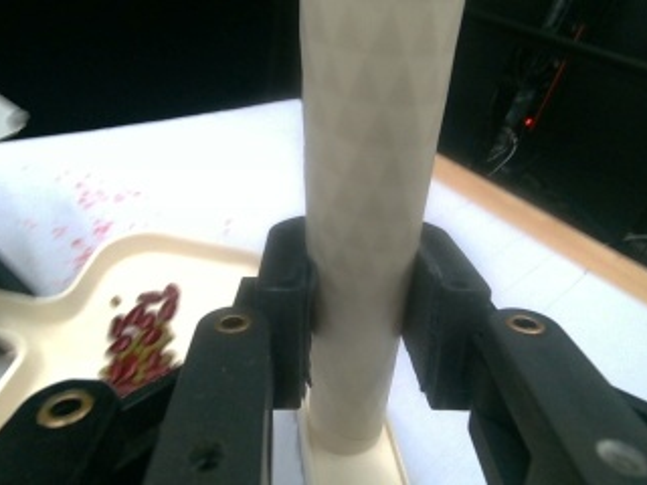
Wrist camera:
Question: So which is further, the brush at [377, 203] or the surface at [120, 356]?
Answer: surface at [120, 356]

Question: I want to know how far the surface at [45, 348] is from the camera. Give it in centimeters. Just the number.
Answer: 23

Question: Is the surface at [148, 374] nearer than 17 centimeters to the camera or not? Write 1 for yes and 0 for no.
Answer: 0

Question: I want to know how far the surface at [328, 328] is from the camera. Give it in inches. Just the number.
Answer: 4

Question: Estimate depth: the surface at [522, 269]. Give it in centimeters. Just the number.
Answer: 36

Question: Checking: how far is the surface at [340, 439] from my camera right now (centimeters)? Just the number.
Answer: 13

